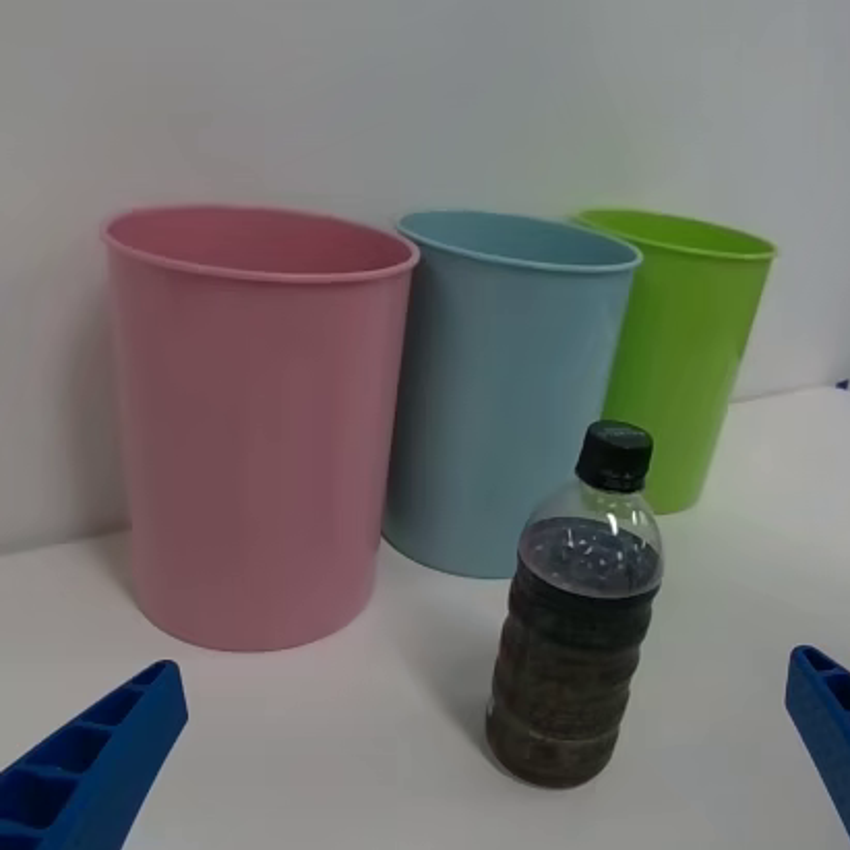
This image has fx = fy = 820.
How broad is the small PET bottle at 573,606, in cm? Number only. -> 6.7
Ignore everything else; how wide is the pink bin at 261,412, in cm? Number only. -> 14.3
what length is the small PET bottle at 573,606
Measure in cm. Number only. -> 18.2
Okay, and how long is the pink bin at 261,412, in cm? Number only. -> 26.6
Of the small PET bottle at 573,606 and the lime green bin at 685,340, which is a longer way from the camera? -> lime green bin
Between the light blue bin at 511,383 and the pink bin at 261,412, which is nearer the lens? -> pink bin
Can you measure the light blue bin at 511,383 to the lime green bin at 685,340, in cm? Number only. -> 17.6
